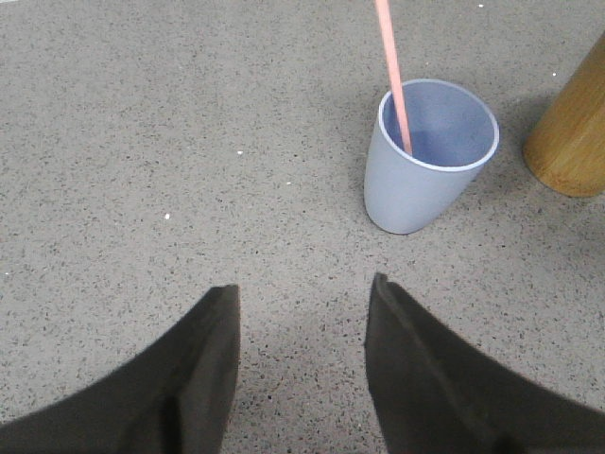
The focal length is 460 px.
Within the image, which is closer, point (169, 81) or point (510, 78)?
point (169, 81)

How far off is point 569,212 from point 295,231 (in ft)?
0.781

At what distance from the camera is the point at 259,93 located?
1.470ft

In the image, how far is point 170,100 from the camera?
0.432 metres

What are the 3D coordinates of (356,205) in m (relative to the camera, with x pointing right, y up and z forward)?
(0.045, 0.000, 0.388)

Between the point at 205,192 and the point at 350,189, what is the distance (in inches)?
4.78

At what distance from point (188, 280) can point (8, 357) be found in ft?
0.395

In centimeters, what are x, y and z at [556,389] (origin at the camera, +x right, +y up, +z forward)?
(17.3, -12.5, 31.9)

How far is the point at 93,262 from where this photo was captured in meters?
0.340

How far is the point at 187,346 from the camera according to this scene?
0.276 ft

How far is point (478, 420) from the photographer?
2.50 inches

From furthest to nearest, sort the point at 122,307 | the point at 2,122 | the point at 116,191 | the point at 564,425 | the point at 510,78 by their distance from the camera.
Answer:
the point at 510,78, the point at 2,122, the point at 116,191, the point at 122,307, the point at 564,425

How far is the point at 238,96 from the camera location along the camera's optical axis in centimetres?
44.2

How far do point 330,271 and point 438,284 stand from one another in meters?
0.083

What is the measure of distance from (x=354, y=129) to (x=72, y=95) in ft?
0.853

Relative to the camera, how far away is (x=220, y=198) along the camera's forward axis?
38.0 cm

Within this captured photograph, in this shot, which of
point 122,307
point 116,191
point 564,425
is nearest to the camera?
point 564,425

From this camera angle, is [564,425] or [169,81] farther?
[169,81]

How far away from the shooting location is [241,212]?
374 mm

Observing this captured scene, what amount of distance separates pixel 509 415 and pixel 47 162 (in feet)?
1.325

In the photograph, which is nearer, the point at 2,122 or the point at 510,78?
the point at 2,122

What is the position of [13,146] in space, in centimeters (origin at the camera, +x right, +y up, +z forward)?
(-24.1, 5.0, 38.9)

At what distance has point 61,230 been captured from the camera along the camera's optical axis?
352mm
